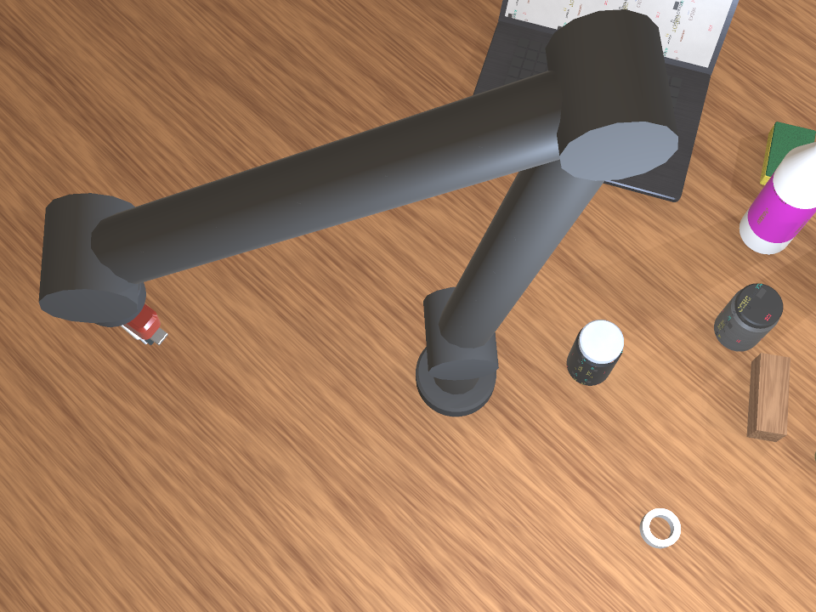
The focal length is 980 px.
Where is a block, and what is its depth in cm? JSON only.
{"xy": [768, 397], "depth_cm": 132.6}
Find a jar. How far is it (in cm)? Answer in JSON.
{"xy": [595, 352], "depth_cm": 127.6}
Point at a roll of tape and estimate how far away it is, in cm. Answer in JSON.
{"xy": [670, 520], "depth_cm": 129.7}
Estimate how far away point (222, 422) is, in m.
1.366
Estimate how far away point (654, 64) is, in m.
0.692
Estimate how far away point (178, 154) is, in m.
1.516
